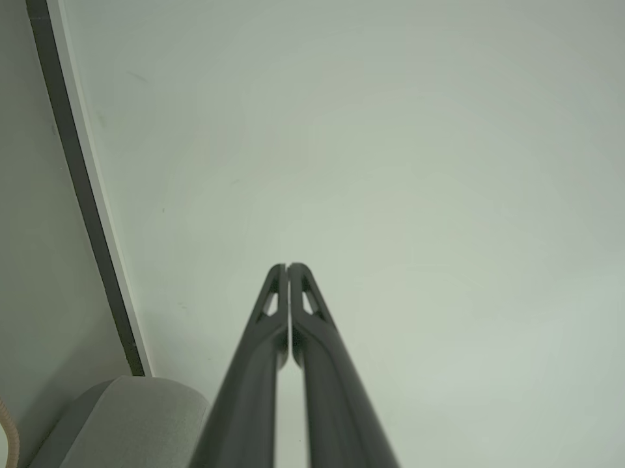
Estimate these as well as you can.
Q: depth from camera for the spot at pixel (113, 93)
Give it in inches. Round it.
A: Its depth is about 24 inches.
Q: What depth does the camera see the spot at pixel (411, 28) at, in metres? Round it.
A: I'd estimate 0.60 metres.
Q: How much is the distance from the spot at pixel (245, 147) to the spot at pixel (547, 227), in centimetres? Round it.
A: Roughly 71 centimetres in a straight line.
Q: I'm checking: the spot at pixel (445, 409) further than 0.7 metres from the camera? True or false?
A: True.
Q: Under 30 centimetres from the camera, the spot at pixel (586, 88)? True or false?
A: False.
